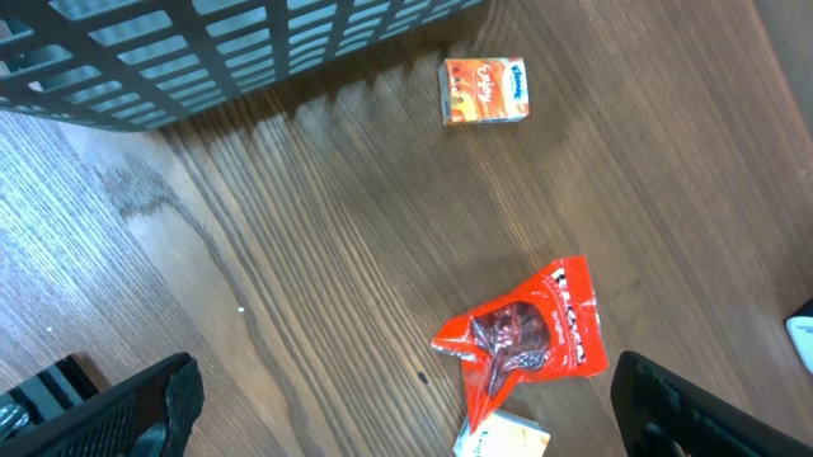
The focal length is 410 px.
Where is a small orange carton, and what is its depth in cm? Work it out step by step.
Location: (484, 83)
Edges: (442, 92), (528, 87)
Apparent span = √((528 - 442)² + (92 - 87)²) = 86 px
Physical span ≈ 7.7 cm
Distance = focal length · physical span / apparent span = 410 · 7.7 / 86 = 36.7 cm
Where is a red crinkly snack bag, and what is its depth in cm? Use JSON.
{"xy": [526, 338], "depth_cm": 34.5}
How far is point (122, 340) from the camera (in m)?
0.317
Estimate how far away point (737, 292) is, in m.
0.446
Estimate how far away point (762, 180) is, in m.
0.454
